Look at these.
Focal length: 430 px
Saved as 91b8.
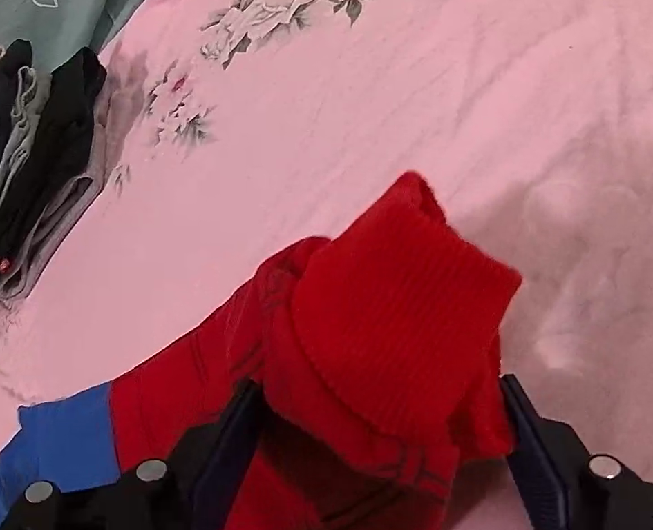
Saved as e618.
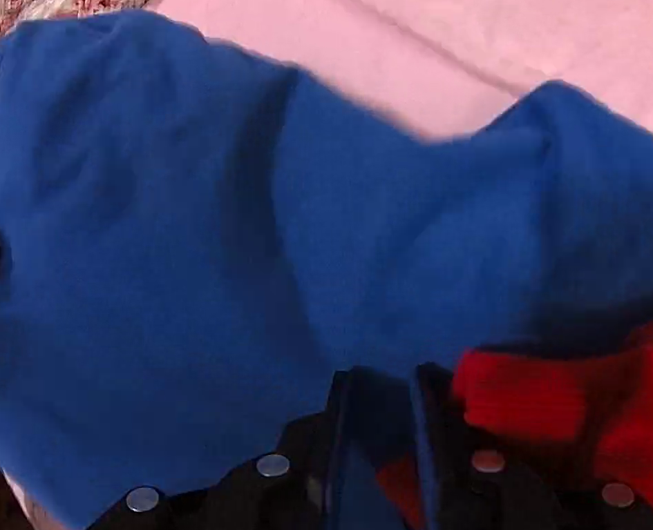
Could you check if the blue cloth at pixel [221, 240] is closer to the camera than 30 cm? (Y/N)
Y
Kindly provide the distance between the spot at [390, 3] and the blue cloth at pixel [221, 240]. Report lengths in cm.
15.4
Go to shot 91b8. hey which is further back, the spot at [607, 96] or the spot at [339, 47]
spot at [339, 47]
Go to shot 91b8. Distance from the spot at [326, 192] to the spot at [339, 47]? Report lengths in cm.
11.8
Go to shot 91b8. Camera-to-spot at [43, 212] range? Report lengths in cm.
37.9
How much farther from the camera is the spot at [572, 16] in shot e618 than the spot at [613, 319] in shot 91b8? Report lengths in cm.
3.6
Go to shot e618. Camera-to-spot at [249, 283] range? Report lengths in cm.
13.9
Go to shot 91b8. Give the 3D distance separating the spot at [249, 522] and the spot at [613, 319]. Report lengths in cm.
13.3
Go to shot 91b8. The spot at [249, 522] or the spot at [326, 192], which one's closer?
spot at [249, 522]
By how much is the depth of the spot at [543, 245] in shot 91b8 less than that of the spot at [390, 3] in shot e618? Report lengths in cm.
6.2
